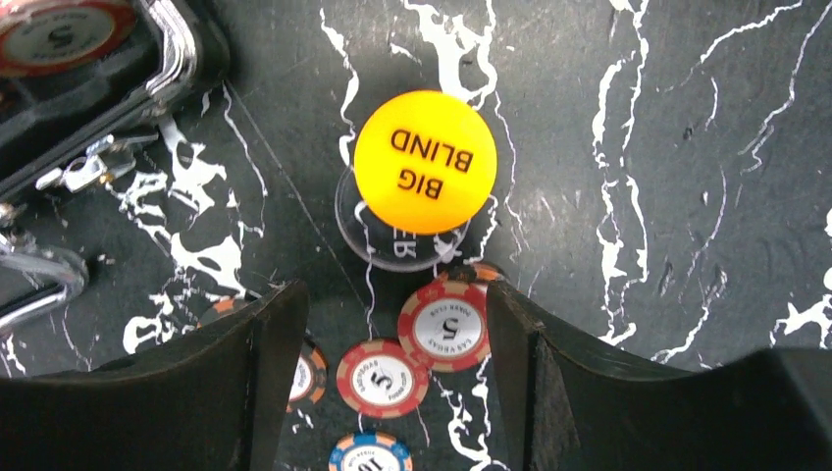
> How big is the sideways gap from the hand to the red chip seen at [442, 328], and which way? [centimetres] A rough figure will do.
Right: 2 cm.
